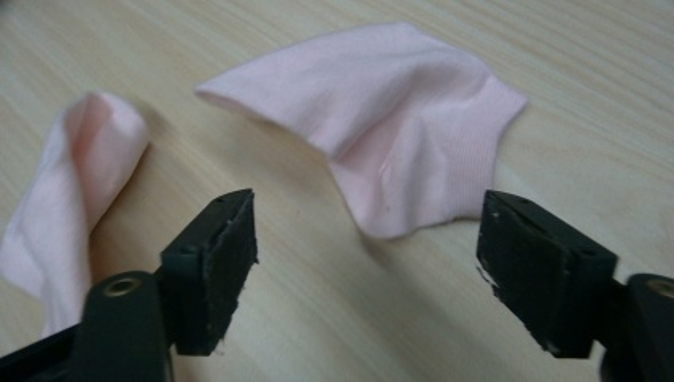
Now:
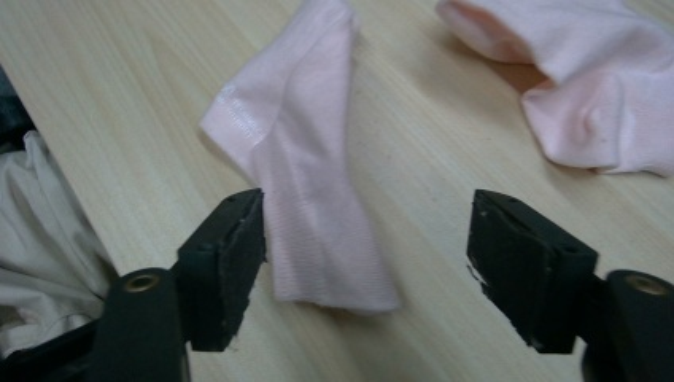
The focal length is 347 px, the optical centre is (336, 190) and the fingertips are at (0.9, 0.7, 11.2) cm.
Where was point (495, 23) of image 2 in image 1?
[244, 108]
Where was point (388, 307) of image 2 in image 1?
out of view
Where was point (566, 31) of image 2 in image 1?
[328, 96]
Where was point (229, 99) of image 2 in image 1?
[15, 236]
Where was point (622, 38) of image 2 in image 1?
[402, 83]
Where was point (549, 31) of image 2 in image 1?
[306, 102]
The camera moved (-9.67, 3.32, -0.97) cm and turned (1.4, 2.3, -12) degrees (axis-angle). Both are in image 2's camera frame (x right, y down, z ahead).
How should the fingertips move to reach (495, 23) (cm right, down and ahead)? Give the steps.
Same point in image 1: (244, 108)
Lens distortion: small
Corrected for the turn = (244, 108) rotated by (-1.4, -2.3, 12) degrees = (248, 97)
Disparity in x = 248 − 495 = -247 px
Pixels from centre = 248 − 336 = -88 px
Depth = (focal length × move right − pixels from centre × move ahead) ÷ disparity = (347 × (-9.67) − (-88) × (-0.97)) ÷ (-247) = (-3355.49 − 85.36) ÷ (-247) = -3440.85 ÷ (-247) = 13.9 cm
Right of the camera = (x − centre x) × depth ÷ focal length = (495 − 336) × 13.9 ÷ 347 = 6.4 cm
Down from the camera = (y − centre y) × depth ÷ focal length = (23 − 190) × 13.9 ÷ 347 = -6.7 cm
Offset = (right, down, depth) − fingertips = (6.4, -6.7, 13.9) − (0.9, 0.7, 11.2) = (5.5, -7.4, 2.7) cm
Between the fingers? no
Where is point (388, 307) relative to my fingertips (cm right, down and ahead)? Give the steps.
Same point in image 1: out of view, so can't triangulate
Depth by eye ≈ 13.1 cm
Right of the camera = (x − centre x) × depth ÷ focal length = (388 − 336) × 13.1 ÷ 347 = 2.0 cm
Down from the camera = (y − centre y) × depth ÷ focal length = (307 − 190) × 13.1 ÷ 347 = 4.4 cm
Offset = (right, down, depth) − fingertips = (2.0, 4.4, 13.1) − (0.9, 0.7, 11.2) = (1.1, 3.7, 1.9) cm
Between the fingers? no
